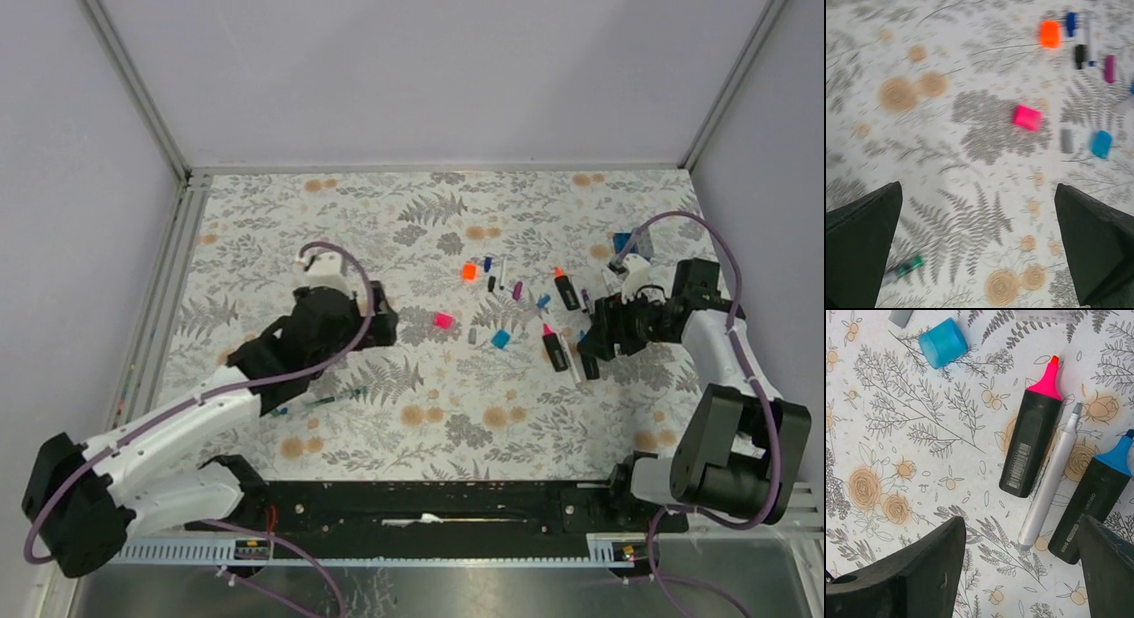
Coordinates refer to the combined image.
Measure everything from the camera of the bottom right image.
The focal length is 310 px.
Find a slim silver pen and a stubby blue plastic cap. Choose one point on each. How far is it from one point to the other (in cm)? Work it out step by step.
Slim silver pen: pixel (1049, 476), depth: about 21.5 cm
Stubby blue plastic cap: pixel (942, 342), depth: about 23.2 cm
Offset in the image plane: about 12.9 cm
Depth offset = 23.2 - 21.5 = 1.7 cm
Total distance = sqrt(offset in the image plane^2 + depth offset^2) = sqrt(12.9^2 + 1.7^2) = 13.0 cm
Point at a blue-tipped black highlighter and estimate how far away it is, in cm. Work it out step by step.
Position in the image: (1094, 497)
Edges: (1061, 558), (1132, 429)
Apparent span = sqrt((1132 - 1061)^2 + (558 - 429)^2) = 147 px
Physical span: about 9.9 cm
Distance from the camera = focal length * physical span / apparent span = 310 * 9.9 / 147 = 20.9 cm
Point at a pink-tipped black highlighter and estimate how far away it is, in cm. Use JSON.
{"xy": [1031, 433], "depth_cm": 21.2}
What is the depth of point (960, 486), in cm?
25.4
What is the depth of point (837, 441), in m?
0.298
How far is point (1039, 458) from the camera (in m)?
0.218
